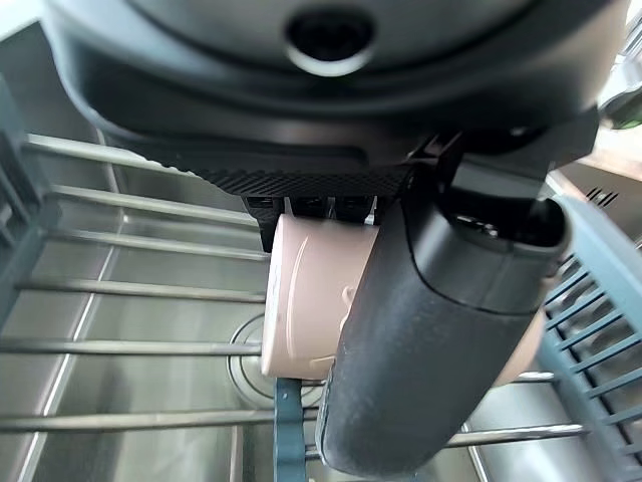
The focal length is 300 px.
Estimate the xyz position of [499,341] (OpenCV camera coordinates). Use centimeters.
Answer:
(3.3, 1.8, 6.1)

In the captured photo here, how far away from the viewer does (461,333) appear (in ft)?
0.197

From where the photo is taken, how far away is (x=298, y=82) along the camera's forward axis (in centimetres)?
4.4

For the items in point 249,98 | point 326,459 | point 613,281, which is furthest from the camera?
point 613,281

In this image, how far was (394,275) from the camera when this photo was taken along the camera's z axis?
64mm

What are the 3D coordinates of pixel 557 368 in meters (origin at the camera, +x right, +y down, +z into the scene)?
(0.170, 0.087, 0.231)

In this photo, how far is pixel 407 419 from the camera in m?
0.076

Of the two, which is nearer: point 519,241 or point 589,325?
point 519,241

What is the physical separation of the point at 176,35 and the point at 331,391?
0.296 ft

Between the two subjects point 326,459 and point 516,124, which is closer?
point 516,124

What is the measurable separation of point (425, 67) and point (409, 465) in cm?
9.9

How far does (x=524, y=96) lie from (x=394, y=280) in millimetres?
38

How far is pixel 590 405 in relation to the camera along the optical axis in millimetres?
207

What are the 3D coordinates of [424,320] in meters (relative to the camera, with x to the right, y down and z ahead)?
(0.018, 0.013, 0.061)

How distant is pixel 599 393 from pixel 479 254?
23.3 centimetres

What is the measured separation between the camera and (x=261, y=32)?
0.040 m

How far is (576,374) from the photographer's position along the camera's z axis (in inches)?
8.60

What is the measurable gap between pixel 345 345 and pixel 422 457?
3.9cm

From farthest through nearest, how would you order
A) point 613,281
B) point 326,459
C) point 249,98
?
1. point 613,281
2. point 326,459
3. point 249,98

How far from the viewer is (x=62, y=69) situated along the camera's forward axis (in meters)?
0.046

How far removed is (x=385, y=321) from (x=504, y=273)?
26mm

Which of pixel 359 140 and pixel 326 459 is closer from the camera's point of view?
pixel 359 140

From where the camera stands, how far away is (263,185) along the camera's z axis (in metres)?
0.086
